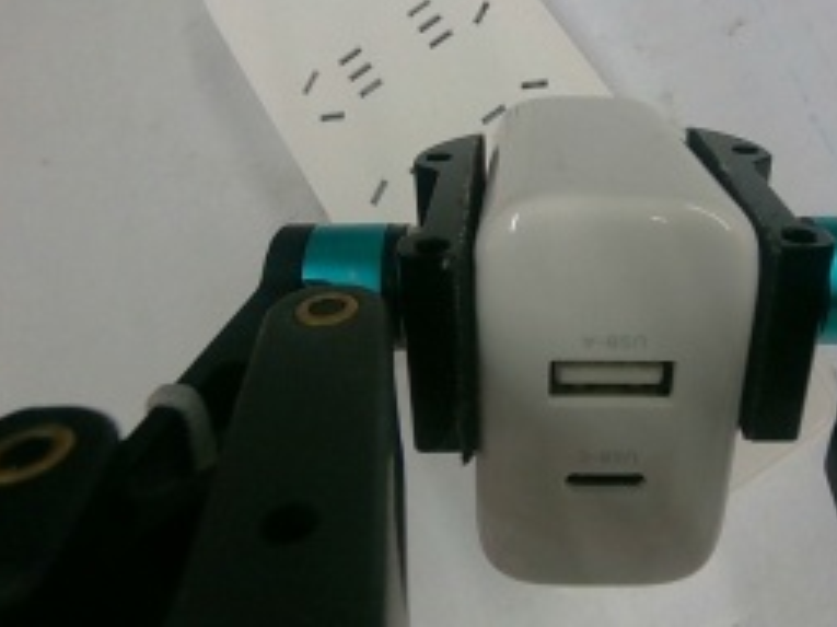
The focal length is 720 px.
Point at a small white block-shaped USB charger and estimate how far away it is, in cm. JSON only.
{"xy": [605, 346], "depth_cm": 8.4}
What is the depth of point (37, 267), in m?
0.252
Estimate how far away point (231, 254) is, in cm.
24.0
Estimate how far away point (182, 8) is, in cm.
26.3
